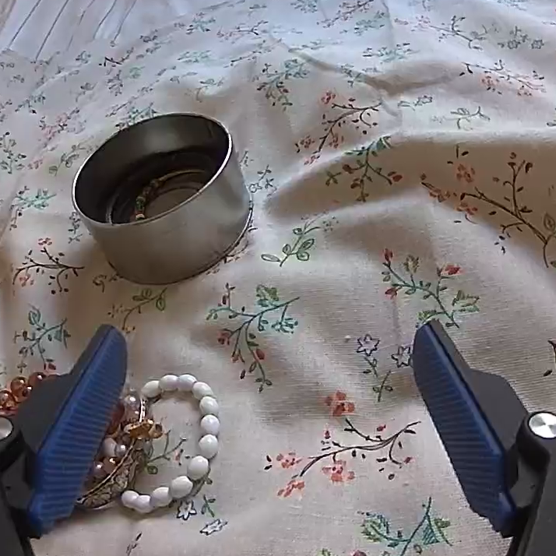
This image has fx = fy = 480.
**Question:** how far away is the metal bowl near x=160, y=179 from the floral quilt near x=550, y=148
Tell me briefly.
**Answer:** Roughly 23.9 centimetres.

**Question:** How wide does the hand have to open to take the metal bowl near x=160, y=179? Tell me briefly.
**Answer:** 8.7 centimetres, roughly.

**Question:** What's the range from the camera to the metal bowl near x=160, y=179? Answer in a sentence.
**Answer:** It's 31.9 centimetres away.

